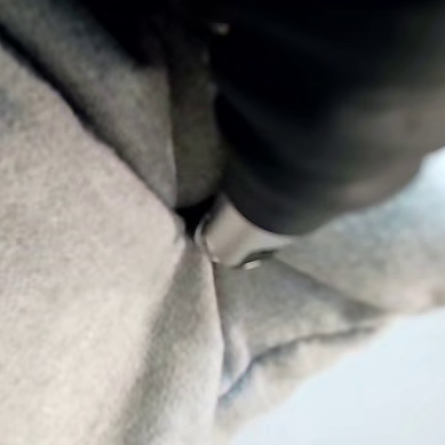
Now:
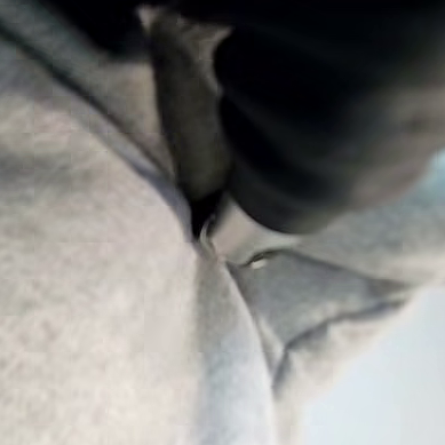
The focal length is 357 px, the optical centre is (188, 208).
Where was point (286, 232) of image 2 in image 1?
on the gripper
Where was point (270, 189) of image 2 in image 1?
on the gripper
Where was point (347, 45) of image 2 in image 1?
on the gripper
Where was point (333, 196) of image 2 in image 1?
on the gripper
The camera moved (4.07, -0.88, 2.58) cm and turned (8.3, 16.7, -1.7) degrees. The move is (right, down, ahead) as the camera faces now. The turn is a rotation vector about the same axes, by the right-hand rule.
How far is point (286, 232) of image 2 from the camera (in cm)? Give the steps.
Same point in image 1: it moves with the camera, so can't triangulate
Depth: about 8.0 cm
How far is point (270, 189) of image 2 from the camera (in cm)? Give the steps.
Same point in image 1: it moves with the camera, so can't triangulate
Depth: about 7.5 cm
